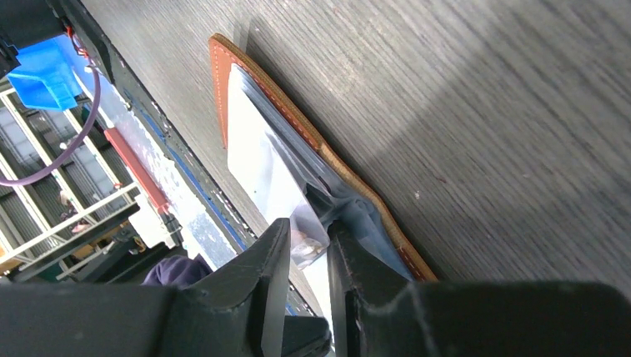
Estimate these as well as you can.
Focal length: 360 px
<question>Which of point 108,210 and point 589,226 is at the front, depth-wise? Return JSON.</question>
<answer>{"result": "point 589,226"}</answer>
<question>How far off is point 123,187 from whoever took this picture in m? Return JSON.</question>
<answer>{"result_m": 3.60}</answer>
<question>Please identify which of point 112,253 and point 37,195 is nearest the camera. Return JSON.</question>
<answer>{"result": "point 112,253"}</answer>
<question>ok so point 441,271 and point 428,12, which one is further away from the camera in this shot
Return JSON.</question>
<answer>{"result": "point 441,271"}</answer>
